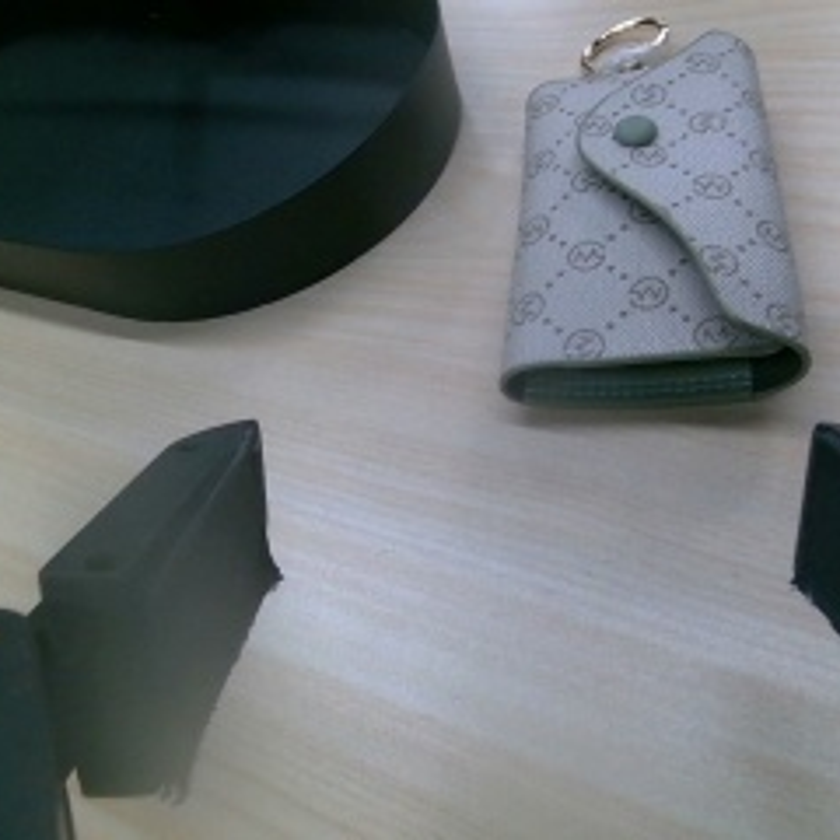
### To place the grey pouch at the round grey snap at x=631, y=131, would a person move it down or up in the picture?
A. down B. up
B

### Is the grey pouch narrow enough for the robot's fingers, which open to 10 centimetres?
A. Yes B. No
A

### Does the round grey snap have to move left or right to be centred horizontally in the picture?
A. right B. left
B

